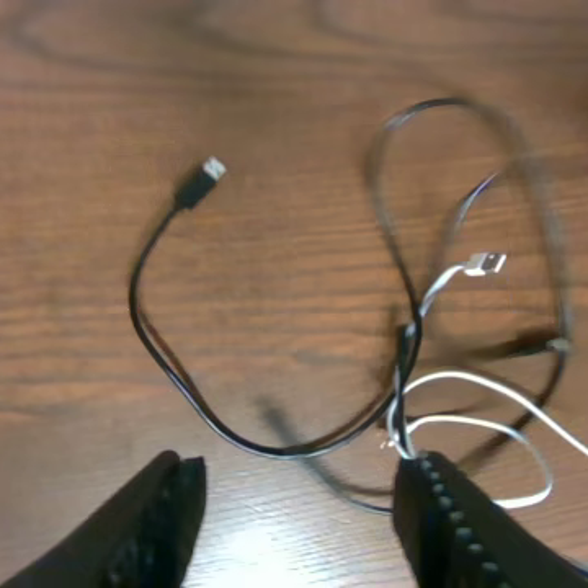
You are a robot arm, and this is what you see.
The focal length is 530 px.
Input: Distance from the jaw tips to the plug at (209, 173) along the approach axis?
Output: 27.9 cm
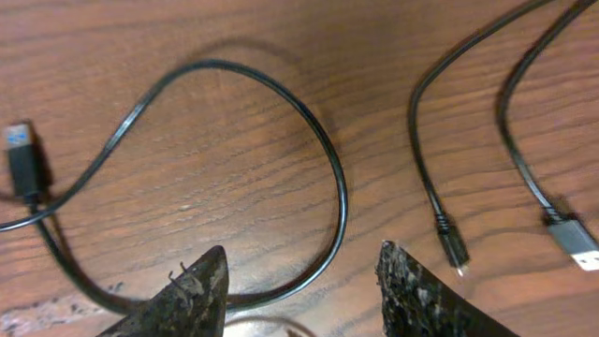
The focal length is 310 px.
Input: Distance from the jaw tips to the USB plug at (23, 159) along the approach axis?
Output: 8.4 cm
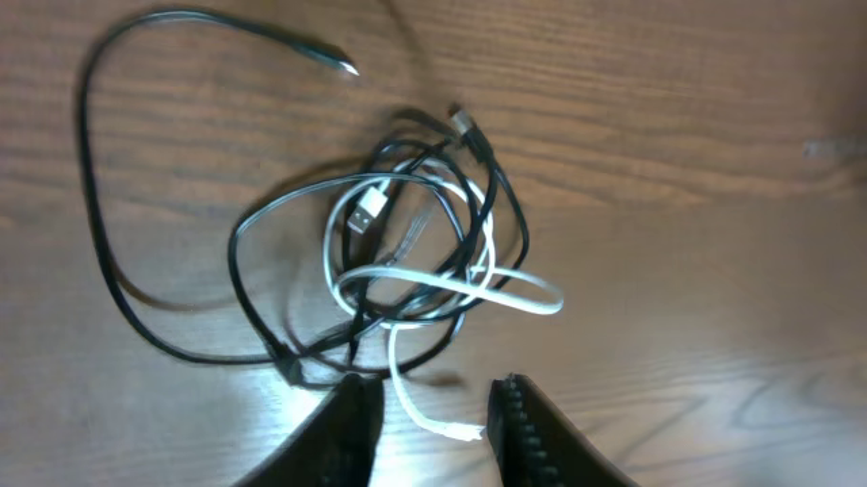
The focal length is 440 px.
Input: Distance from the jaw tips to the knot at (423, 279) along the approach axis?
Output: 16.4 cm
